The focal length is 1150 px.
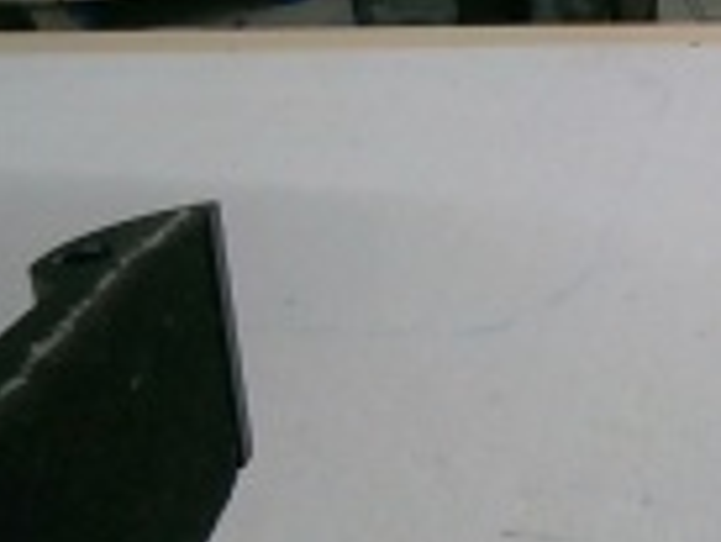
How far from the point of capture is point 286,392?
0.279 metres

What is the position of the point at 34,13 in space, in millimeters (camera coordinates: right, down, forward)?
(-757, -626, 2980)

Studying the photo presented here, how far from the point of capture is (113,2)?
3.053 meters

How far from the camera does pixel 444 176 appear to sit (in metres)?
0.369

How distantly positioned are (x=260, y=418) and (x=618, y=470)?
0.086 meters

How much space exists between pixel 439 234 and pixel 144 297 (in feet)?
0.825

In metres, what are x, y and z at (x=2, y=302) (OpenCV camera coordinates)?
(-0.096, 0.008, 0.353)

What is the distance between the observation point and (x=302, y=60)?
500mm

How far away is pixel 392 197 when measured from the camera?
36.3 cm

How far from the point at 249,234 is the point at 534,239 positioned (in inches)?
3.52

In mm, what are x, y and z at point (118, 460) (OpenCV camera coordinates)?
(-15, 12, 82)

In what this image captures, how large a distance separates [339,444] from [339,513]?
0.022 meters

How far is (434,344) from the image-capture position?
0.282 metres

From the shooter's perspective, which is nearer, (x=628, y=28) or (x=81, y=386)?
(x=81, y=386)

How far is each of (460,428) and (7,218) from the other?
213 mm

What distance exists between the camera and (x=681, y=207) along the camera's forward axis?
0.316 meters

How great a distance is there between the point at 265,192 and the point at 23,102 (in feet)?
0.580

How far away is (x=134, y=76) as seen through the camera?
20.50 inches

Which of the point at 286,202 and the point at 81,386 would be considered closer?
the point at 81,386

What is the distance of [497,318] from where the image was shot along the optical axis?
287mm
